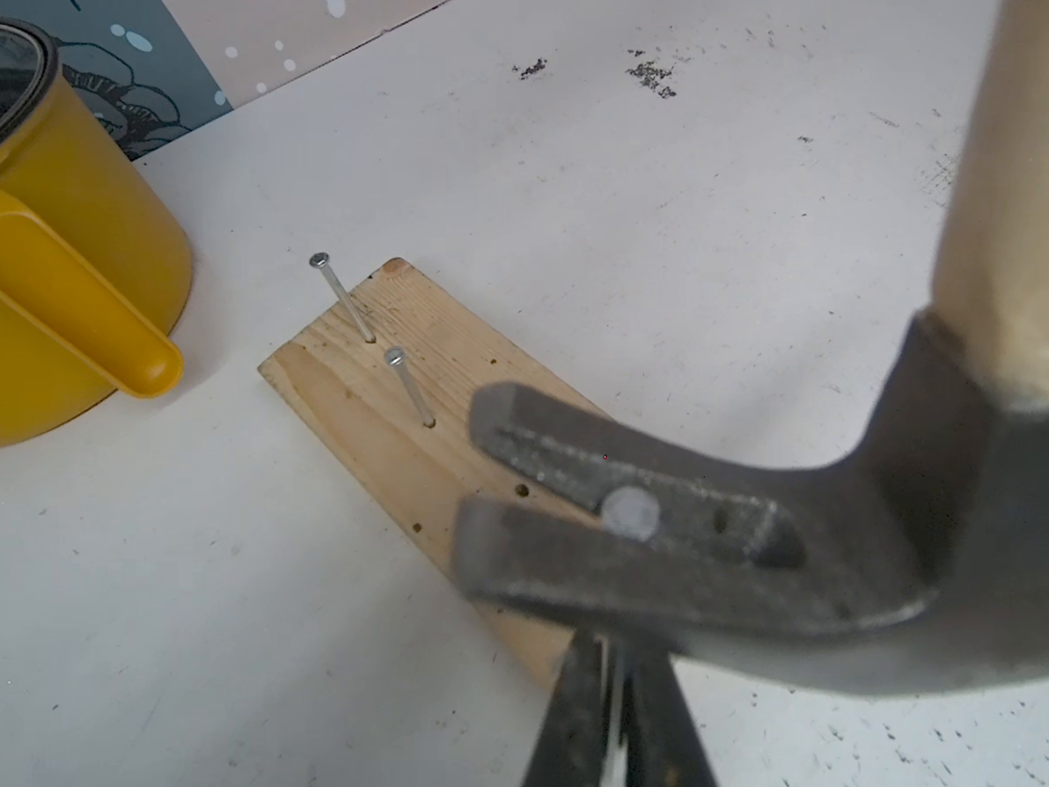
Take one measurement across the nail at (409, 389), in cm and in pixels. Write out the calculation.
Actual size ≈ 3.4 cm
Opposite edges: (390, 347), (427, 427)
Apparent size = √((427 − 390)² + (427 − 347)²) = 88 px
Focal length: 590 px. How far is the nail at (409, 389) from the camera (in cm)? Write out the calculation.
Distance = focal length × actual size ÷ apparent size = 590 × 3.4 ÷ 88 = 22.8 cm
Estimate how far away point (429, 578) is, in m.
0.240
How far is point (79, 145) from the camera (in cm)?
26.8
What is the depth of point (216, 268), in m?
0.356
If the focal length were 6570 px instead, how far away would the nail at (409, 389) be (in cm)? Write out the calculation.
Distance = focal length × actual size ÷ apparent size = 6570 × 3.4 ÷ 88 = 253.8 cm
